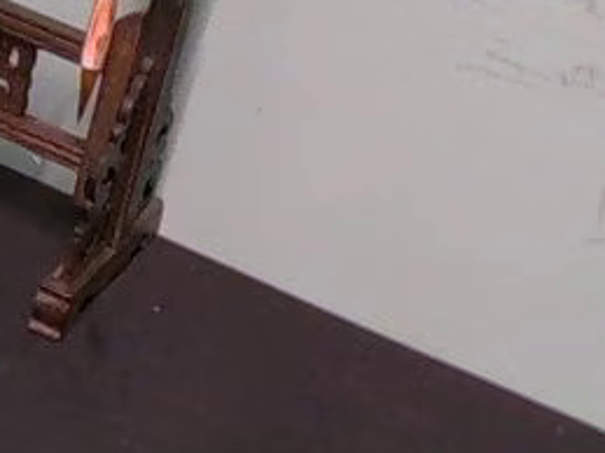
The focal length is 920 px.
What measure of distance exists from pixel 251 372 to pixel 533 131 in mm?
154

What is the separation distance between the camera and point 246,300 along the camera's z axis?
1.406 ft

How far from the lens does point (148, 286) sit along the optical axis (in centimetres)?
41.5

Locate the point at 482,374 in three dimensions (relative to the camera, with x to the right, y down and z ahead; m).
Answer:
(0.084, 0.069, 0.433)

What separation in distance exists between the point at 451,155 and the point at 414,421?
0.114 meters

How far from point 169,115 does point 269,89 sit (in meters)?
0.046

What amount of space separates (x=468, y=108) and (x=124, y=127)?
141 mm

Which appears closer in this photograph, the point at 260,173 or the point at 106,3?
the point at 106,3

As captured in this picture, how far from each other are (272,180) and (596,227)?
14.4cm

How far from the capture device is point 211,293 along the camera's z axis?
426 millimetres

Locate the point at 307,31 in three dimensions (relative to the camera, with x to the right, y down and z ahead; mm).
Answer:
(2, -83, 389)

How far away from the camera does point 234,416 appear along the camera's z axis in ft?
1.187

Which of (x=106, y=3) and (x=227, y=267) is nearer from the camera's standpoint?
(x=106, y=3)

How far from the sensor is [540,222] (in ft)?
1.294

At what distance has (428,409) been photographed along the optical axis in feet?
1.320

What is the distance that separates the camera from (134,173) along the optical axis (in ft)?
1.225

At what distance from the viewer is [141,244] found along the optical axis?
43.3cm

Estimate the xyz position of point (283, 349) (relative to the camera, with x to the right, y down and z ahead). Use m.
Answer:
(-0.008, 0.054, 0.407)

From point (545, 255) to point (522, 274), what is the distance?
1.3 centimetres

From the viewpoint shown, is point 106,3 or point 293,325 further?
point 293,325

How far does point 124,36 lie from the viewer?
0.350m
